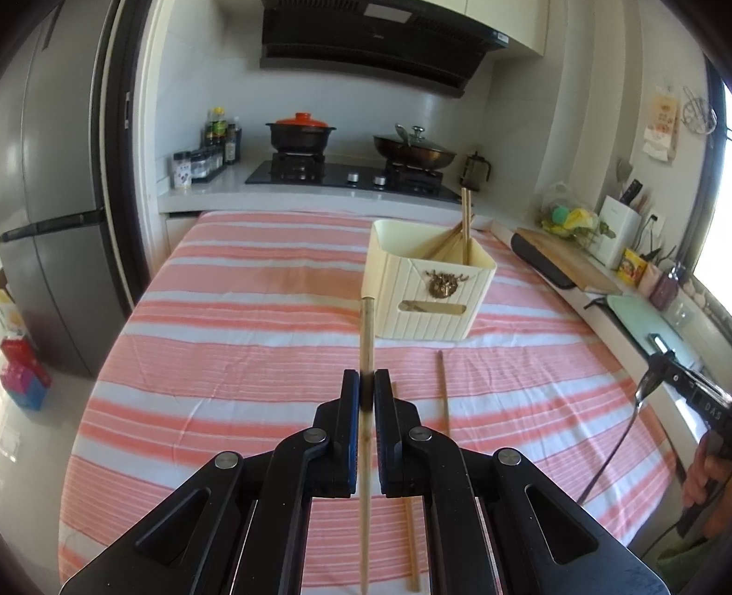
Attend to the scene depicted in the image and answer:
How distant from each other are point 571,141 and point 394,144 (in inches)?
28.69

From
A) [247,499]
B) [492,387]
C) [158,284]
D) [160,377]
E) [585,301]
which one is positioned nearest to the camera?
[247,499]

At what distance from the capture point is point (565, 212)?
0.814 metres

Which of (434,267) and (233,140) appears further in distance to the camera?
(233,140)

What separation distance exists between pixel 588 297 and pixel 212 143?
4.279 ft

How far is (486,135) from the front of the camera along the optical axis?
1.159m

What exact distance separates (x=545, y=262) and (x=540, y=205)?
467 mm

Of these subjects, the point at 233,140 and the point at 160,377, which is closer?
the point at 160,377

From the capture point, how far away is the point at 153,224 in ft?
2.020

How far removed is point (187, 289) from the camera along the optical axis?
1.307 ft

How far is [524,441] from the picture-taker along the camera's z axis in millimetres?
274

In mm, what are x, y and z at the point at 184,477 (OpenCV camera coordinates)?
(-165, 163, 184)

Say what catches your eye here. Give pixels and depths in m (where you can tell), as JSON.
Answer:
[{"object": "wooden chopstick", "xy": [366, 351]}, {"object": "striped cloth", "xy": [226, 351], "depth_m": 0.320}, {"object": "cream utensil box", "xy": [426, 300], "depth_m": 0.358}]

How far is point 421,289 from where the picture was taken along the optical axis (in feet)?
1.144

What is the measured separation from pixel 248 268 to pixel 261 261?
3.3cm

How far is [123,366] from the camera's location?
256 mm

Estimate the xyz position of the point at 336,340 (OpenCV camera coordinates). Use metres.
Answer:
(-0.038, 0.056, 0.370)

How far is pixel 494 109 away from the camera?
1067mm
